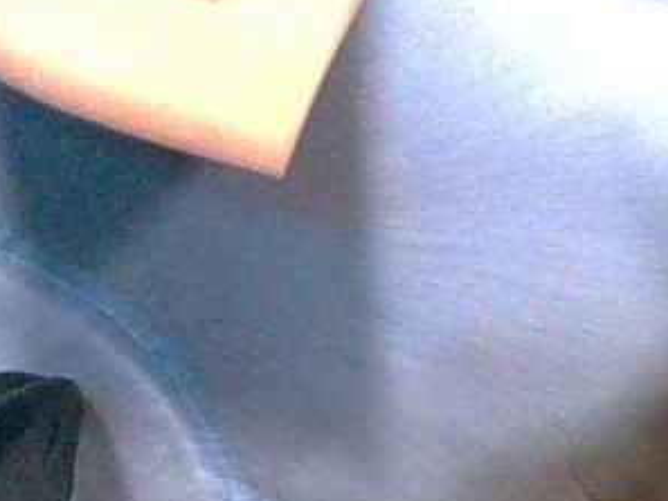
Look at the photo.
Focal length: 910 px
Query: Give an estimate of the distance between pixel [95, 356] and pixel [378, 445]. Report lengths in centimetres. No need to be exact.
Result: My estimate is 4cm.
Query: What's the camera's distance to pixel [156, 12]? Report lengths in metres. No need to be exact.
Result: 0.10m or so.
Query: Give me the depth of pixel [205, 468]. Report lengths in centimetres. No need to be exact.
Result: The camera is 11cm from pixel [205, 468].
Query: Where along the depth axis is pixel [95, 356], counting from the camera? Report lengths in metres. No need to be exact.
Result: 0.10m or so.
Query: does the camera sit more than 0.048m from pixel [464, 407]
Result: Yes
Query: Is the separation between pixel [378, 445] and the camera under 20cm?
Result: Yes
